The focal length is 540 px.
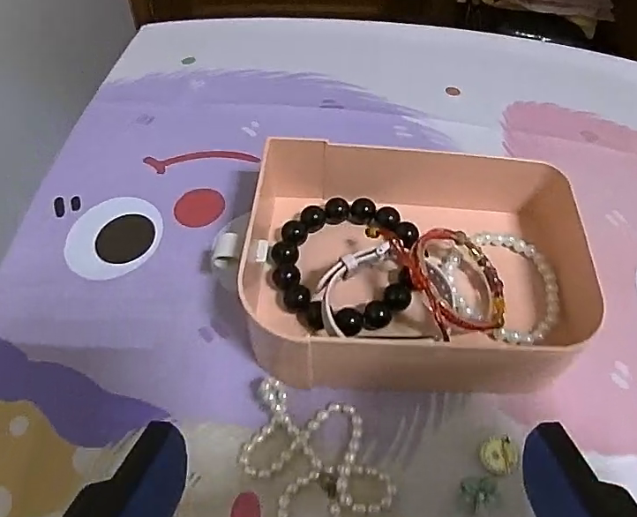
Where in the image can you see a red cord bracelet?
(445, 302)

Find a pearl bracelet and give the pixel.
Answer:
[542,280]

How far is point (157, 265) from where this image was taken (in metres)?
0.312

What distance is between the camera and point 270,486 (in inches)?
9.15

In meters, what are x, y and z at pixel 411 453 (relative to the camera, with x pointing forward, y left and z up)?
(0.241, -0.043, -0.091)

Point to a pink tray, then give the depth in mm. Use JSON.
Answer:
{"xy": [423, 368], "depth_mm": 240}

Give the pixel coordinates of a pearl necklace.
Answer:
(317, 478)

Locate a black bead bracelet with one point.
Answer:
(295, 271)

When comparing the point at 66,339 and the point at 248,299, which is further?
the point at 66,339

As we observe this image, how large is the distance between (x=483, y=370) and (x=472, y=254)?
0.076 metres

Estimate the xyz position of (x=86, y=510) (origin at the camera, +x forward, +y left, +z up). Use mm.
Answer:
(80, 40, -42)

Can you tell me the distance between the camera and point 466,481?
0.757 ft

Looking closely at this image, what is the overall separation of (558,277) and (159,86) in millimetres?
343

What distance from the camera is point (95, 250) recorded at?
321 mm

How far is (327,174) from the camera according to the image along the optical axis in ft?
1.054

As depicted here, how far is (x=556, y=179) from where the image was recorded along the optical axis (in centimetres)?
29.7

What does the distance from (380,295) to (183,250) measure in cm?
12.0

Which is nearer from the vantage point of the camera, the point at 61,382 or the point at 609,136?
the point at 61,382

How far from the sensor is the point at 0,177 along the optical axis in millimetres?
945

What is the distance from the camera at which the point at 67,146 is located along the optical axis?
386mm

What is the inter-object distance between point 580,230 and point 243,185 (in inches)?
8.25
